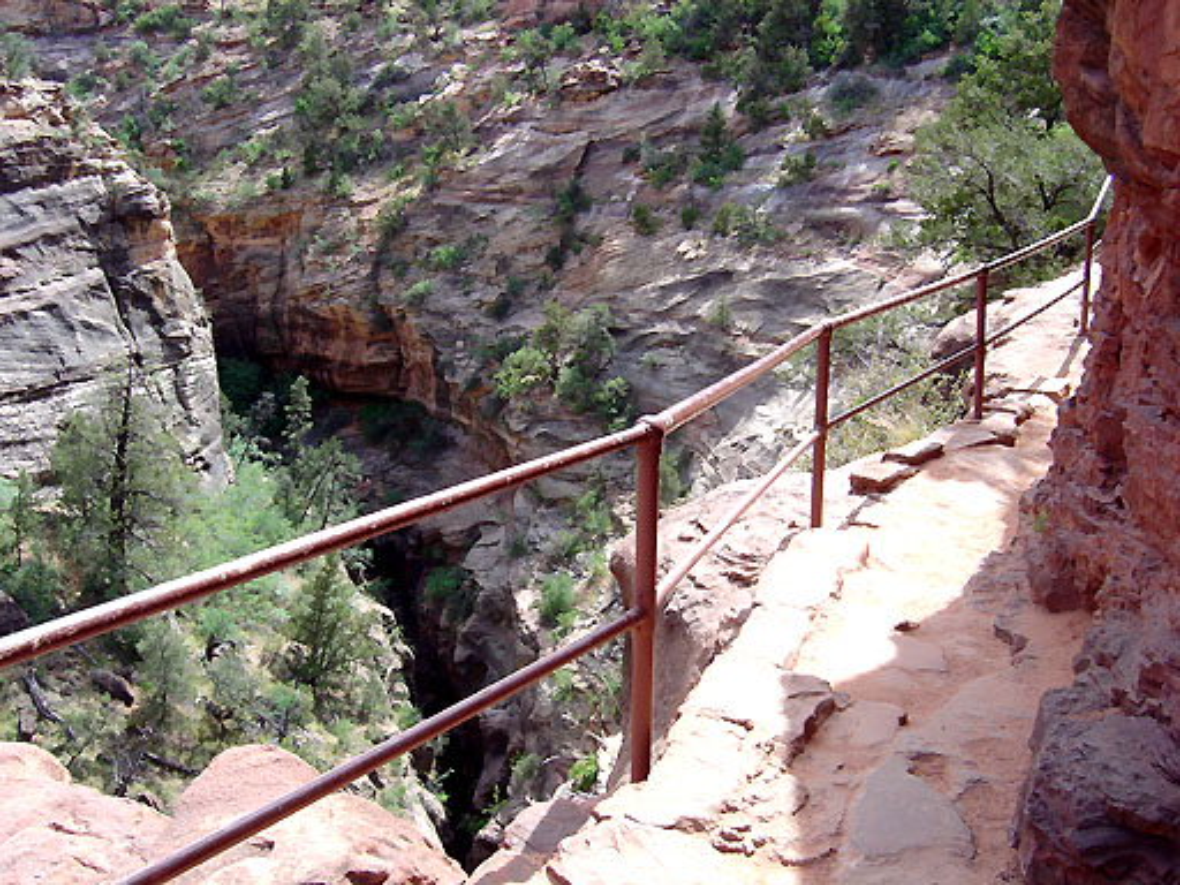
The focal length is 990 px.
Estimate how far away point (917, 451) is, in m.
5.78
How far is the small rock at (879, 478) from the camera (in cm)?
546.5
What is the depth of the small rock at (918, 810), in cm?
255.2
